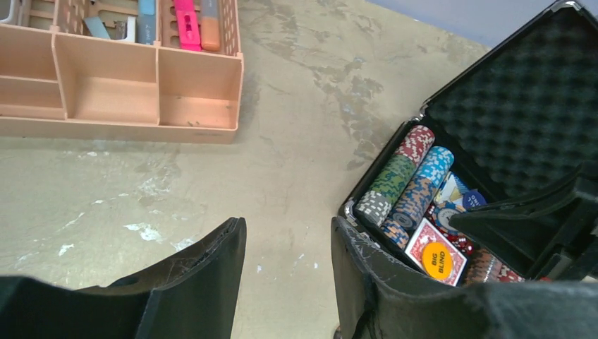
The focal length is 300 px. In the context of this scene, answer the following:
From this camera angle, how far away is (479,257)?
16.87 inches

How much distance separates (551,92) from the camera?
0.369 meters

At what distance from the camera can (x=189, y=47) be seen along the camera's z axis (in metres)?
0.381

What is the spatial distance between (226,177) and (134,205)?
0.103 meters

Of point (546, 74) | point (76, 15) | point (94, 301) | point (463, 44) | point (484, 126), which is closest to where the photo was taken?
point (94, 301)

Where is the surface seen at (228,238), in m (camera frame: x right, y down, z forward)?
(-0.027, 0.024, 0.110)

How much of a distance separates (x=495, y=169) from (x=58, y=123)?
22.07 inches

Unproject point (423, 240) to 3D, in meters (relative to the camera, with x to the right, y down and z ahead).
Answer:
(0.164, 0.093, 0.413)

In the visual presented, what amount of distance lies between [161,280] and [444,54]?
66.1cm

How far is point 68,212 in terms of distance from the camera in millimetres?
297

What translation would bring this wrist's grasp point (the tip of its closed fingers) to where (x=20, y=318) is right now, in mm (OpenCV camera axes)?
(-23, -9, -115)

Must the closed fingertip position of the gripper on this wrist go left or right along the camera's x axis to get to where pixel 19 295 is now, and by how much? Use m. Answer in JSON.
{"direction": "left", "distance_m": 0.023}

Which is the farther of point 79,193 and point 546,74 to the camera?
point 546,74

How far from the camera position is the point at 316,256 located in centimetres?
37.7

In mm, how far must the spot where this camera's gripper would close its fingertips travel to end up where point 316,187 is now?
258

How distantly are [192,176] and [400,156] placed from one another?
0.897 ft

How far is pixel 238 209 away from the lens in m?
0.359

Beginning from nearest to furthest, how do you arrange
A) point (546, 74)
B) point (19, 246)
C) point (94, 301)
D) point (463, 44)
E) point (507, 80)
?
point (94, 301)
point (19, 246)
point (546, 74)
point (507, 80)
point (463, 44)

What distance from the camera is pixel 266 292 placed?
34.4 cm

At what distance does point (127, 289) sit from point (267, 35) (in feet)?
1.482

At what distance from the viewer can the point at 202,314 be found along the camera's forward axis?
81mm

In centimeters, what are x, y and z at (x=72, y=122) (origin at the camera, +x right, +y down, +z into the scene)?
(-22.1, -4.8, 28.7)

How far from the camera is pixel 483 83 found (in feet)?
1.321

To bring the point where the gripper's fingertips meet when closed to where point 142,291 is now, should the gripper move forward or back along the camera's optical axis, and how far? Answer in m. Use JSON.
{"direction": "back", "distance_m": 0.090}

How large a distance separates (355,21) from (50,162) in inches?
19.07

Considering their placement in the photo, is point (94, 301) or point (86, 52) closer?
point (94, 301)

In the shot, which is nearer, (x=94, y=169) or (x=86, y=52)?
(x=86, y=52)
